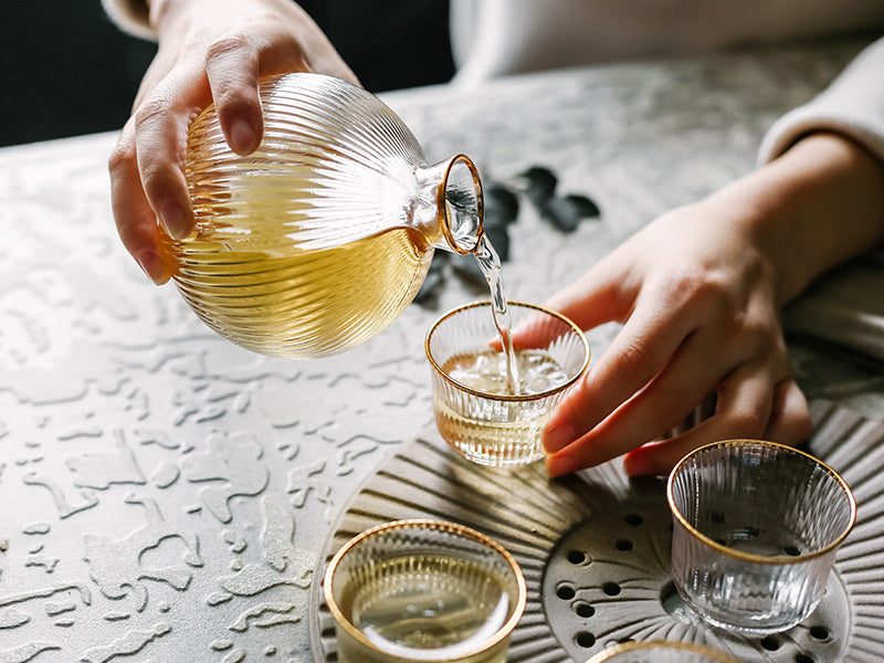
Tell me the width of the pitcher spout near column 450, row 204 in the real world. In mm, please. About 34 millimetres
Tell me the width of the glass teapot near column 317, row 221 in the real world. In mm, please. About 99 millimetres
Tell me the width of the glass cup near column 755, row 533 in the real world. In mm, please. About 61 millimetres
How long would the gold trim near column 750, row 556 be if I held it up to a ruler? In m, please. About 0.063 metres
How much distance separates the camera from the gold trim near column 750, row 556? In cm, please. About 45.8 centimetres
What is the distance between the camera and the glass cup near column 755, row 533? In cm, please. About 52.2 centimetres
